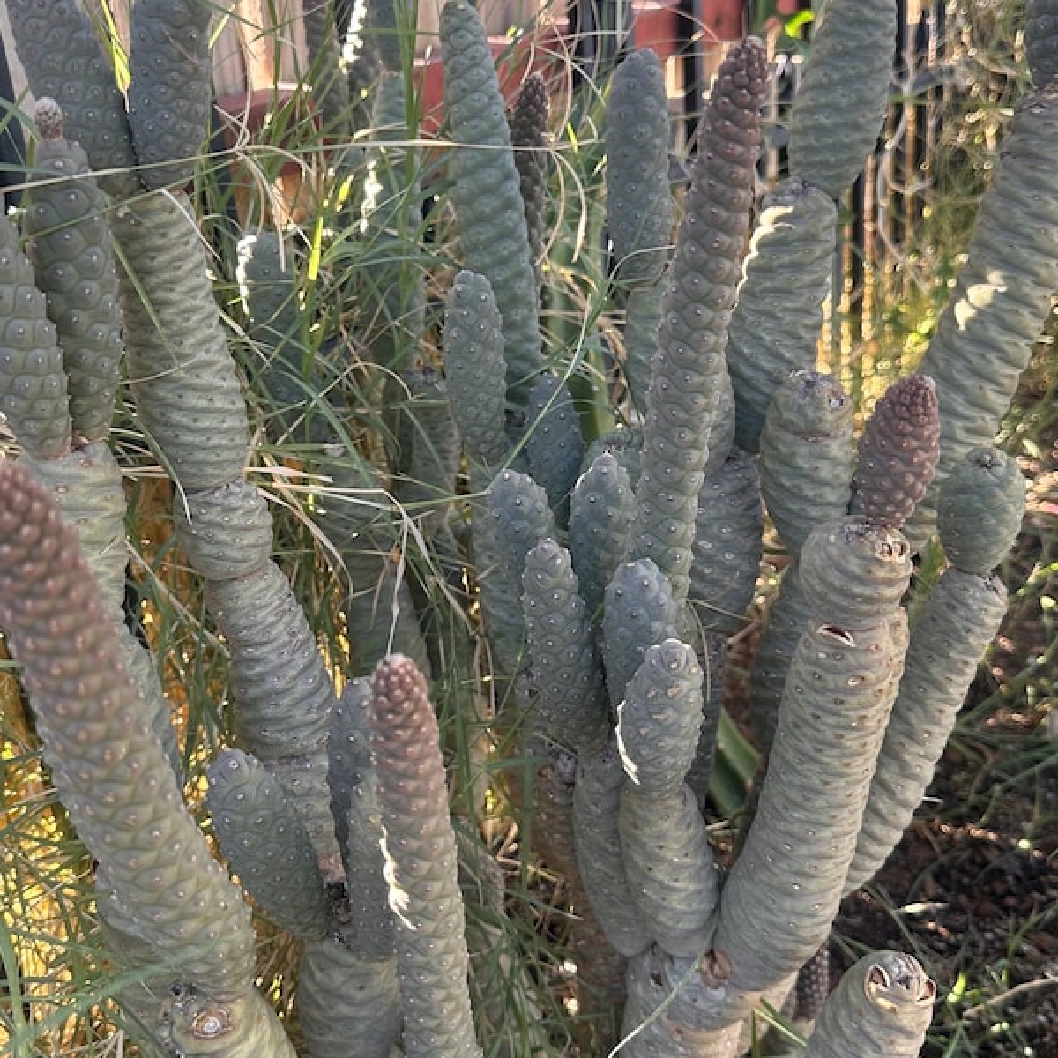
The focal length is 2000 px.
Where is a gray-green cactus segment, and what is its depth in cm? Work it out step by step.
Location: (700, 320)
Endpoints: (674, 595), (748, 39)
Size in the image = sqrt((748 - 674)^2 + (595 - 39)^2) = 561 px
True size: about 24.8 cm
Distance = focal length * true size / size in the image = 2000 * 24.8 / 561 = 88.4 cm
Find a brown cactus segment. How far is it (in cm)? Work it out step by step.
Location: (898, 452)
Endpoints: (877, 524), (919, 376)
Size in the image = sqrt((919 - 877)^2 + (524 - 376)^2) = 154 px
True size: about 6.7 cm
Distance = focal length * true size / size in the image = 2000 * 6.7 / 154 = 87.0 cm
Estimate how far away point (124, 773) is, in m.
0.76
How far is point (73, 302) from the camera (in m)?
0.85
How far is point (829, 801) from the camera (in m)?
0.96
